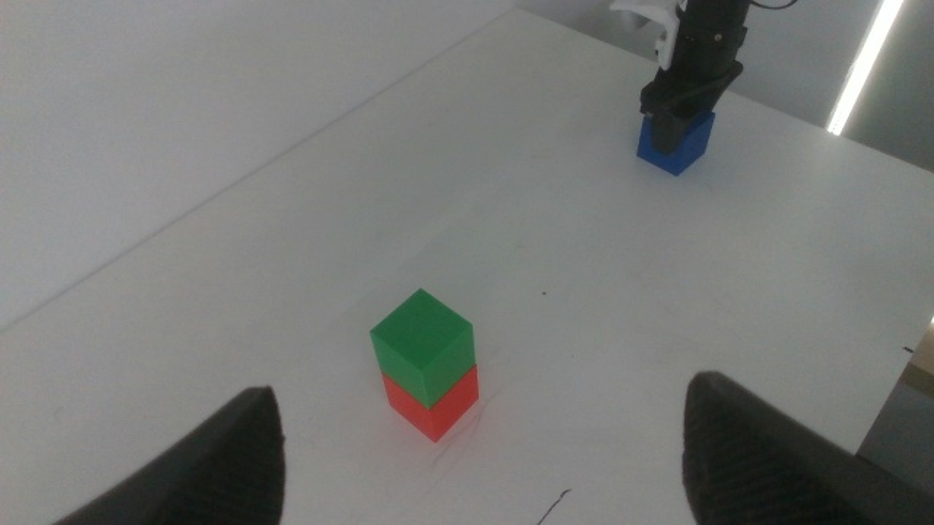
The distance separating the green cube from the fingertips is 32.8 centimeters.
